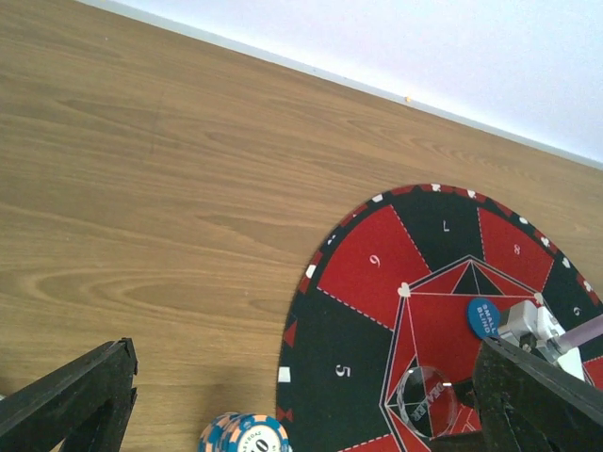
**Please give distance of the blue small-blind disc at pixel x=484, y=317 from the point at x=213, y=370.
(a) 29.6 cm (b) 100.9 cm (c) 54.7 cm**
a

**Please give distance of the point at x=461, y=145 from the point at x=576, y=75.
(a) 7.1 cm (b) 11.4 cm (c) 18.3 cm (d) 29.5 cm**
c

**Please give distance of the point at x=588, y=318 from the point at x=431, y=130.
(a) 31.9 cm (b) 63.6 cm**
a

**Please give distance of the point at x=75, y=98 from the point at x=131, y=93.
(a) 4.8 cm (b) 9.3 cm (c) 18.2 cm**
a

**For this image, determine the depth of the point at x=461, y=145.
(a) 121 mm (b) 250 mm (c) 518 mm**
c

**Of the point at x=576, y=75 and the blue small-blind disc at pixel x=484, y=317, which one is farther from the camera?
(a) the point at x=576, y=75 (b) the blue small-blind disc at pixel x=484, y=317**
a

